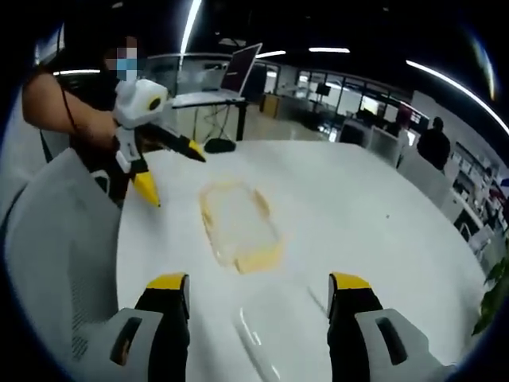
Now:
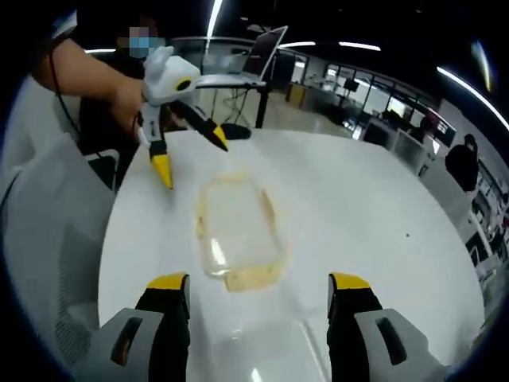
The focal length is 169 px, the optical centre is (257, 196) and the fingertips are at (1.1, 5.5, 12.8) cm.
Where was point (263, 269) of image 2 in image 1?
[265, 254]
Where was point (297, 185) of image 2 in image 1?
[283, 186]
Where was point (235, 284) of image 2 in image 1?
[244, 267]
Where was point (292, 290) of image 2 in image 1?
[292, 268]
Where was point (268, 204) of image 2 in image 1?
[262, 201]
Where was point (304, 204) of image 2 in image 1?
[292, 200]
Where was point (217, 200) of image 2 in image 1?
[217, 202]
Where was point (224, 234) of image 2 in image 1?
[228, 228]
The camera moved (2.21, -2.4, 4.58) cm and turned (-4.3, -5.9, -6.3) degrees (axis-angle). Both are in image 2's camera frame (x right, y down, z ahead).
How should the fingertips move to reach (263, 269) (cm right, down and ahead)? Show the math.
Same point in image 1: (265, 254)
Lens distortion: too large to triangulate
Estimated depth ≈ 19.8 cm
Right of the camera ≈ 0.8 cm
Down from the camera ≈ 9.3 cm
From the fingertips = (right, down, depth) − fingertips = (0.8, 9.3, 19.8) − (1.1, 5.5, 12.8) = (-0.3, 3.8, 7.0) cm
Between the fingers? no
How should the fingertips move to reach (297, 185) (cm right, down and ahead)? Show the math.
Same point in image 1: (283, 186)
Lens distortion: small
With the camera's turn undone = (283, 186) rotated by (4.3, 5.9, 6.3) degrees = (303, 177)
Disparity in y = 177 − 185 = -8 px, too small to triangulate
Estimated depth ≈ 33.8 cm
Right of the camera ≈ 8.2 cm
Down from the camera ≈ -2.1 cm
From the fingertips = (right, down, depth) − fingertips = (8.2, -2.1, 33.8) − (1.1, 5.5, 12.8) = (7.1, -7.6, 21.0) cm
Between the fingers? no
